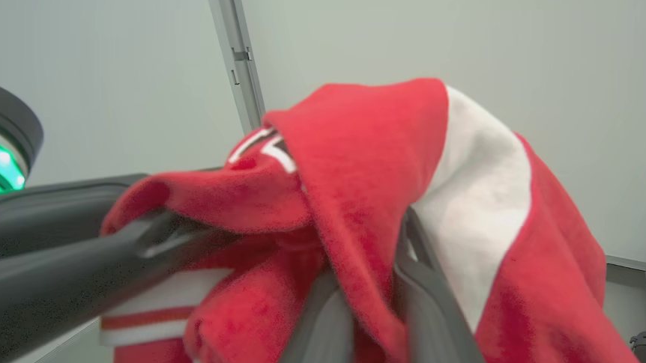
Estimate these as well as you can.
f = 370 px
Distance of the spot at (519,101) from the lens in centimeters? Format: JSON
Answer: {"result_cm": 70.9}
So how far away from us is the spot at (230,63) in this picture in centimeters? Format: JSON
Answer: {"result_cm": 100.6}
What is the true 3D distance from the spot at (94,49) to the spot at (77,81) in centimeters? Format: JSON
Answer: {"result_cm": 7.4}
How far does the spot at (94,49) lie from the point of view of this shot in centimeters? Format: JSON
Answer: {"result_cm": 80.3}
